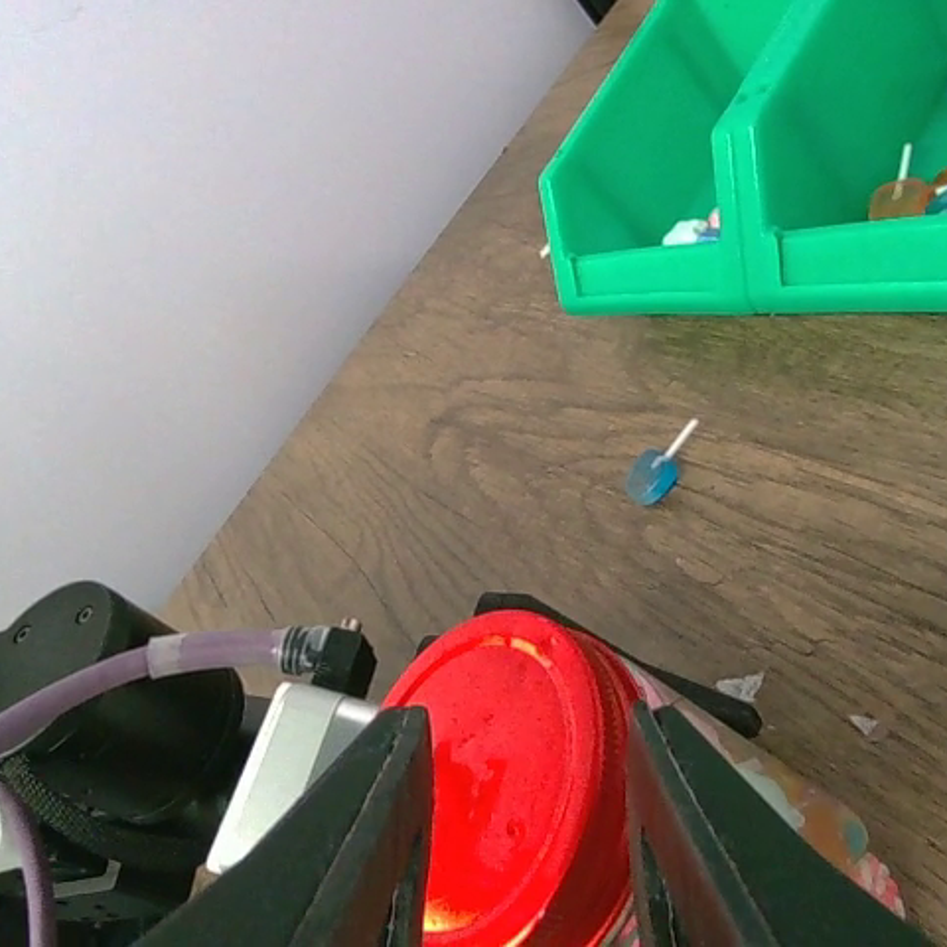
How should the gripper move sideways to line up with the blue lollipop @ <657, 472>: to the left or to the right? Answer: right
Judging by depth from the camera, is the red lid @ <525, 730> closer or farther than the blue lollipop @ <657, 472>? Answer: closer
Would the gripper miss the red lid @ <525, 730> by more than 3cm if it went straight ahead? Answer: no
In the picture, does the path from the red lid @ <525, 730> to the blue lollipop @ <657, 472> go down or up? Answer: up
